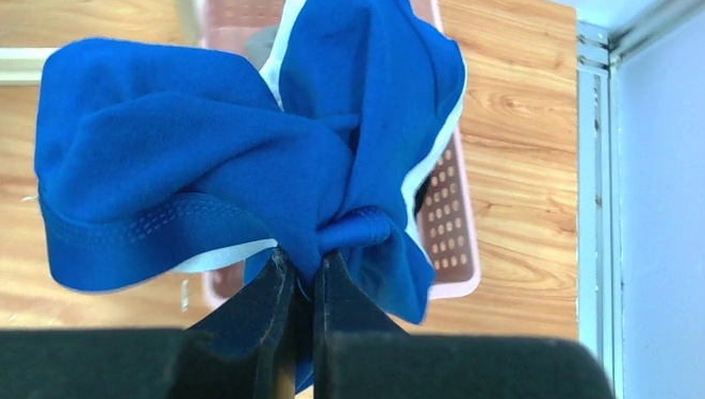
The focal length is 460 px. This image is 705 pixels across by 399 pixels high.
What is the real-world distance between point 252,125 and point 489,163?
404mm

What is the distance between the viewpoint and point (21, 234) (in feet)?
1.197

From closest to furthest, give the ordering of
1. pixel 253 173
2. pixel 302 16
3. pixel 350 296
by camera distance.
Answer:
pixel 350 296 → pixel 253 173 → pixel 302 16

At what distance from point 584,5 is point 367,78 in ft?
1.789

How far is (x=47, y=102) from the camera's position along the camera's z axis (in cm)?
11.9

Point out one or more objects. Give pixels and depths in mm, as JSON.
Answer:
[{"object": "bright blue boxer-brief shorts", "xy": [200, 172], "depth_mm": 115}]

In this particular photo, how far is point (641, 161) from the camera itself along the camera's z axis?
55.0cm

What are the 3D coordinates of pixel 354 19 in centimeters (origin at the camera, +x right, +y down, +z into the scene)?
(0.0, -5.8, 14.5)

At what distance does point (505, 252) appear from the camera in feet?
1.524

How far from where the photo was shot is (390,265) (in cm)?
14.2

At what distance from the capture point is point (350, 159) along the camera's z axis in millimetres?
131

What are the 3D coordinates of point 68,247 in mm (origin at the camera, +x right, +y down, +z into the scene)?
(-78, 13, 121)

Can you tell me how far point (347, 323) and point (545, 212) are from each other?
1.488ft

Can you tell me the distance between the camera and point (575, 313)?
467mm

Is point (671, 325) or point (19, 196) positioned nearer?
point (19, 196)

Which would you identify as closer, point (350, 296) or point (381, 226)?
point (350, 296)

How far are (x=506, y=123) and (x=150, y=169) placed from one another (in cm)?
45.3

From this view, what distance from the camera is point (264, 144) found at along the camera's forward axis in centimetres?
12.0
